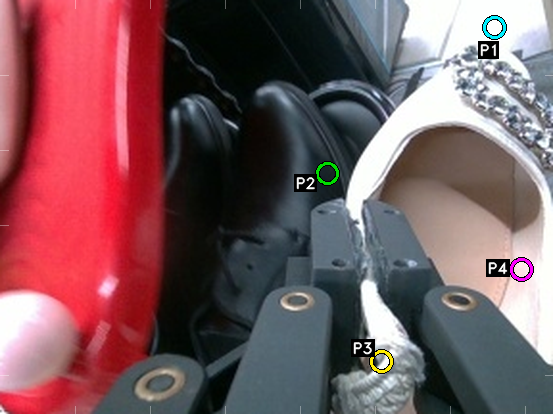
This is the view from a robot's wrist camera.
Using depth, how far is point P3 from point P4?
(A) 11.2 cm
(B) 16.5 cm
(A) 11.2 cm
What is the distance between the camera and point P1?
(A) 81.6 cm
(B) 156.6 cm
(B) 156.6 cm
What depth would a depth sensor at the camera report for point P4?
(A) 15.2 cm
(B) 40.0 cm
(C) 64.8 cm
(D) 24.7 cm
(A) 15.2 cm
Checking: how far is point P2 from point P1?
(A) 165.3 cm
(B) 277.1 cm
(A) 165.3 cm
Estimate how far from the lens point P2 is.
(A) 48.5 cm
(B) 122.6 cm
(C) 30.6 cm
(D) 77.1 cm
(C) 30.6 cm
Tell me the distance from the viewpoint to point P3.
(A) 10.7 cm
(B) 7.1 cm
(B) 7.1 cm
